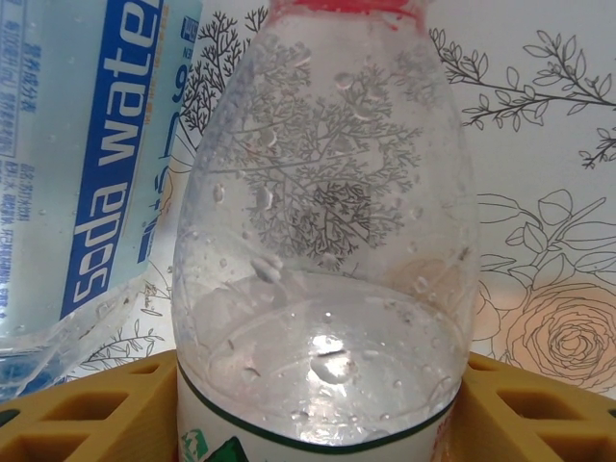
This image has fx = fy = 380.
1. Forward gap along the gripper's pointing direction between gripper tips and the red-capped bottle at (327, 221) in cm? Digits only.
3.3
2. How much should the claw move across and up or down to aim at the red-capped bottle at (327, 221) in cm? Digits only. Positive means left and down.
(-0.5, -2.4)
